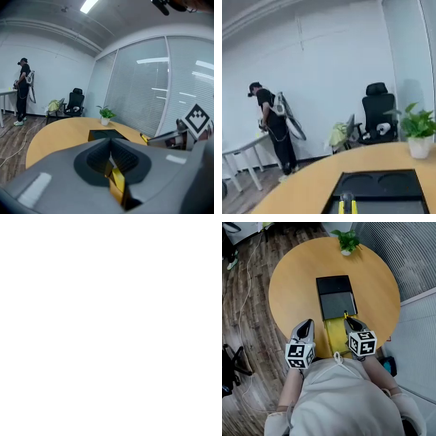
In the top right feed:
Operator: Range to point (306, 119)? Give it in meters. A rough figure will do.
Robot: It's about 2.61 meters away.
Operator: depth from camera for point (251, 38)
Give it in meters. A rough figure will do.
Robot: The depth is 2.72 meters.
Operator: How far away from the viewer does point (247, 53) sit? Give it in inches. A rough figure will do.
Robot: It's roughly 108 inches from the lens.
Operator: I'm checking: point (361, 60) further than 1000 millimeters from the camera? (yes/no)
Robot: yes
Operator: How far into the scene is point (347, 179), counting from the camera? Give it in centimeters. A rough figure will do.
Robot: It's roughly 33 centimeters from the lens.
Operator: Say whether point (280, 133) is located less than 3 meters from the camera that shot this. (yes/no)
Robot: yes
